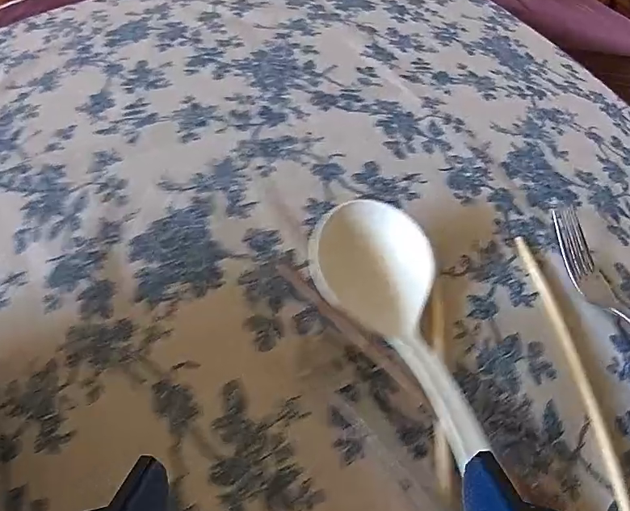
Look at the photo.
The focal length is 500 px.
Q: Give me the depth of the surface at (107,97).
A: The depth is 0.344 m.
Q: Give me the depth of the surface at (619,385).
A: The depth is 0.205 m.
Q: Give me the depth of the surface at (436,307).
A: The depth is 0.227 m.
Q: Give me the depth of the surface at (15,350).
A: The depth is 0.202 m.
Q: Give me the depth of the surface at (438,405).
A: The depth is 0.192 m.
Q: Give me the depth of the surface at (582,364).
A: The depth is 0.212 m.
